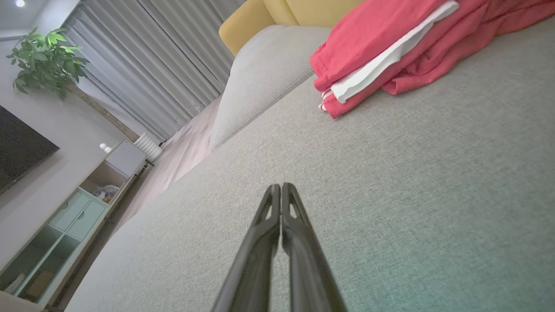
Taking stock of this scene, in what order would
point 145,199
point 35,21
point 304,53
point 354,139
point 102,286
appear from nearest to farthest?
1. point 354,139
2. point 102,286
3. point 304,53
4. point 145,199
5. point 35,21

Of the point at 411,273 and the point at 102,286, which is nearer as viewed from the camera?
the point at 411,273

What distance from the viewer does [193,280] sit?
215 mm

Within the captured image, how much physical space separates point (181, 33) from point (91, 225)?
2.79m

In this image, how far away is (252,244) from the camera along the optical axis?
0.226ft

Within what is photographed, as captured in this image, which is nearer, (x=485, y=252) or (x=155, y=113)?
(x=485, y=252)

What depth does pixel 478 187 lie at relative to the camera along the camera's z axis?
12.7 cm

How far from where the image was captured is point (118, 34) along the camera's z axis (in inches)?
127.19

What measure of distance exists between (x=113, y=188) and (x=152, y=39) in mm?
2217

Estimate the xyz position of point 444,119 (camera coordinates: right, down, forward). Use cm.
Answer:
(12.7, -2.8, 16.9)

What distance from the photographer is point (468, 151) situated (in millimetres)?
143

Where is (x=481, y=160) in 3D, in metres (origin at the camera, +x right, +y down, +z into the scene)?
(0.127, 0.003, 0.135)

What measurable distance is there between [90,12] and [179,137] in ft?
6.64

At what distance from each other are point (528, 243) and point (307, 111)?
0.24 metres

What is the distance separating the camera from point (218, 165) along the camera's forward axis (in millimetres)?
374

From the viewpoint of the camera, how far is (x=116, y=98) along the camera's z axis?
11.885 ft

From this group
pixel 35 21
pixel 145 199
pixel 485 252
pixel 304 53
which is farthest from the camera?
pixel 35 21

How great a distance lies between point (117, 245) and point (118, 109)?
397.1 centimetres

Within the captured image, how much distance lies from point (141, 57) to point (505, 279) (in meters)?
4.23

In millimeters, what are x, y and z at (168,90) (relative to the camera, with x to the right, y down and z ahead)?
(-1758, -1047, 3678)

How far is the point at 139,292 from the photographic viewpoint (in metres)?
0.26

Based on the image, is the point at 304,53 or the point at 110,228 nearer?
the point at 304,53

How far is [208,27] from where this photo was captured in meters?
3.34
